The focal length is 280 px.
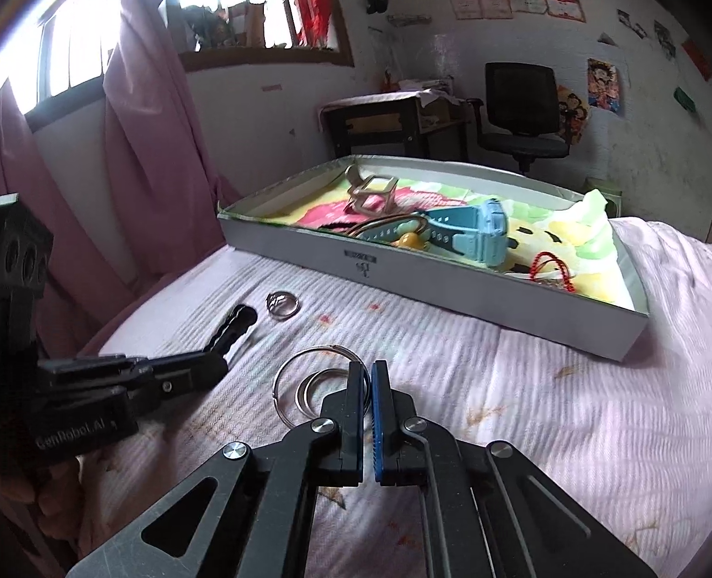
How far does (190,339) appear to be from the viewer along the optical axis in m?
0.15

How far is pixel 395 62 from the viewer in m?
1.33

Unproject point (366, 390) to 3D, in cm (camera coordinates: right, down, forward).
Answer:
(0.4, 4.2, 11.2)

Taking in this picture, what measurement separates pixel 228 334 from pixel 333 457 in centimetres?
10.1

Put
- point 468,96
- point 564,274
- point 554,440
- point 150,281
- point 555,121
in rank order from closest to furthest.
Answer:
point 554,440 < point 564,274 < point 150,281 < point 555,121 < point 468,96

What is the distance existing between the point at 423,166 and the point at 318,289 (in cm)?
27.2

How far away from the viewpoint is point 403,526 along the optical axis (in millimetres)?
75

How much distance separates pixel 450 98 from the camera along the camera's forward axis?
1.06 m

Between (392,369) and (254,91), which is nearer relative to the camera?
(392,369)

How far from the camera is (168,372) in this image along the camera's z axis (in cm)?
11.2

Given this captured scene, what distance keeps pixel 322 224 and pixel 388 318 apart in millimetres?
150

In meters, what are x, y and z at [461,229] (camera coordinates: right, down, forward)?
(0.070, -0.040, 0.176)

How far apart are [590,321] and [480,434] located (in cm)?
8.5

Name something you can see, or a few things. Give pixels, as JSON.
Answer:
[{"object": "bright window", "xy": [76, 39]}, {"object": "pale plaster wall", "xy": [451, 58]}]

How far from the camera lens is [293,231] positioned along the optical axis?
0.626ft

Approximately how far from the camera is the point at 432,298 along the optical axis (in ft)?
0.53

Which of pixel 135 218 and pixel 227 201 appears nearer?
pixel 135 218

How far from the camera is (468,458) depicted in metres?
0.07
